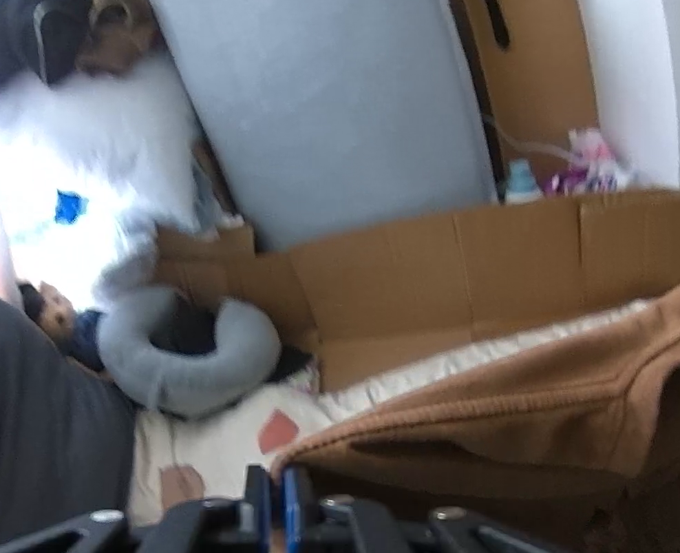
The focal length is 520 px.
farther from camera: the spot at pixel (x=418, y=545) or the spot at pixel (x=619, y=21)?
spot at pixel (x=619, y=21)
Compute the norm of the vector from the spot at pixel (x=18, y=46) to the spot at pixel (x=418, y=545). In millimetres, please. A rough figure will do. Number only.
808
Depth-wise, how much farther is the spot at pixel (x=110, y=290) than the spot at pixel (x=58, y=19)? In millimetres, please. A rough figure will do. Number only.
216
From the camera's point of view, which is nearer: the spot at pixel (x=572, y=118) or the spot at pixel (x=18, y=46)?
spot at pixel (x=18, y=46)
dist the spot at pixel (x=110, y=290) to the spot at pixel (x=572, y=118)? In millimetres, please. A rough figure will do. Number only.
986
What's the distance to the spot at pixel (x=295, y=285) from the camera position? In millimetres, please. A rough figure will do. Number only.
904
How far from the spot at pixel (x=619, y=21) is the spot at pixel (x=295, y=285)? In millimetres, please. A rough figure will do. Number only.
786
